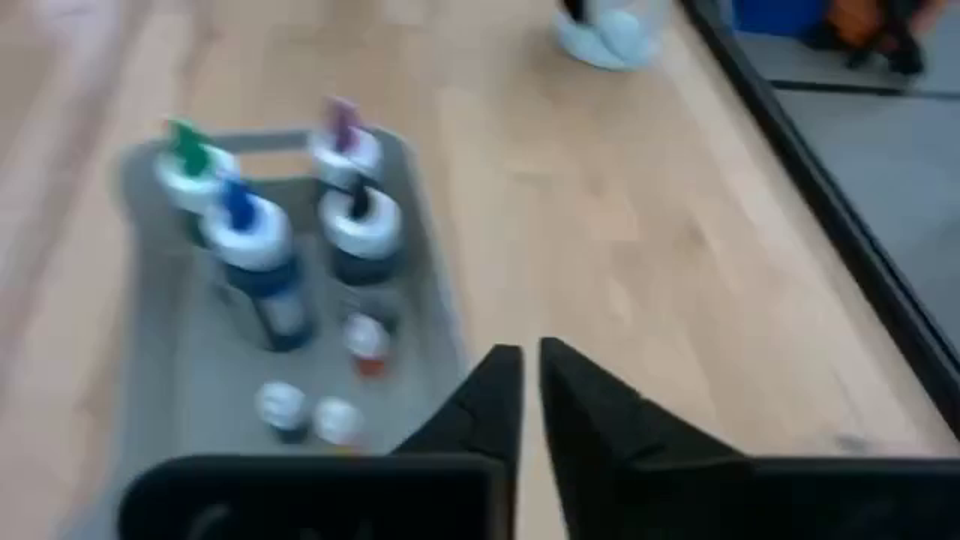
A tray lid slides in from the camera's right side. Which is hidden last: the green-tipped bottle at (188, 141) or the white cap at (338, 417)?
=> the green-tipped bottle
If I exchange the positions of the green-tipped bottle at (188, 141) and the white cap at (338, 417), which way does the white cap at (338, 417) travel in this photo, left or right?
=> left
